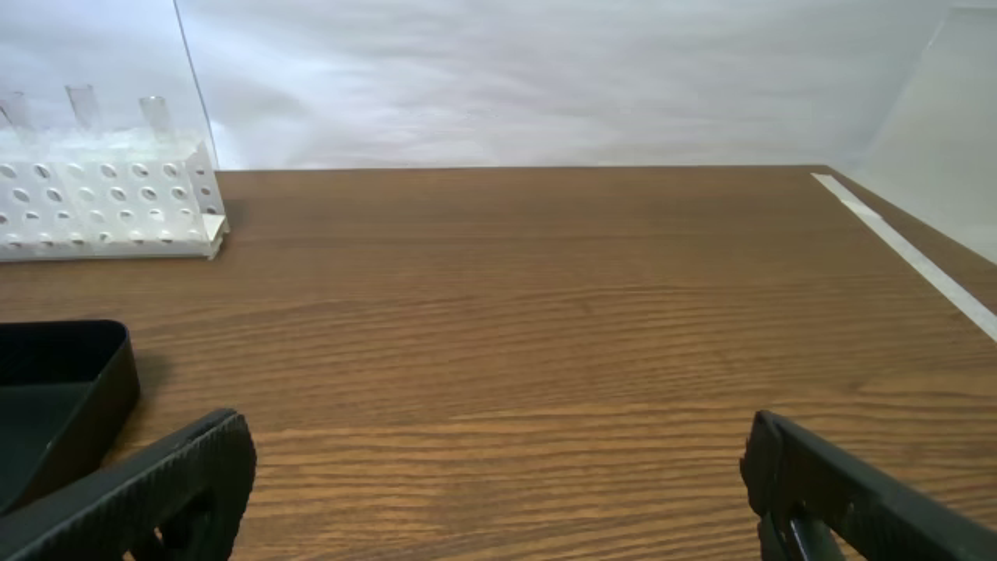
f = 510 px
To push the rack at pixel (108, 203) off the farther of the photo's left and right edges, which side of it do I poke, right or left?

left

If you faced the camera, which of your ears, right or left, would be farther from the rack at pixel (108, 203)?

left

